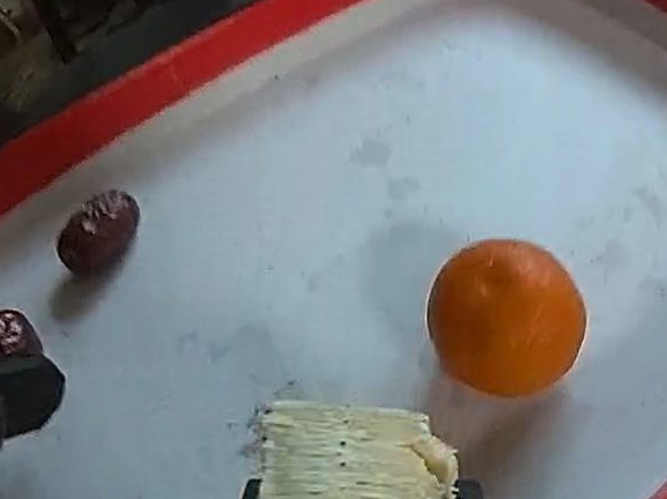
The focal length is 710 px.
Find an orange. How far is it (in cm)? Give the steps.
Pixel: (504, 318)
Edges: (428, 318), (585, 318)
Apparent span = 585 - 428 = 157 px
Physical span ≈ 3.5 cm
Depth = focal length × physical span / apparent span = 710 × 3.5 / 157 = 15.8 cm
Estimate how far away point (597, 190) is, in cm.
20.1
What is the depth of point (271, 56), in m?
0.248
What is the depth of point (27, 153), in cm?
21.7
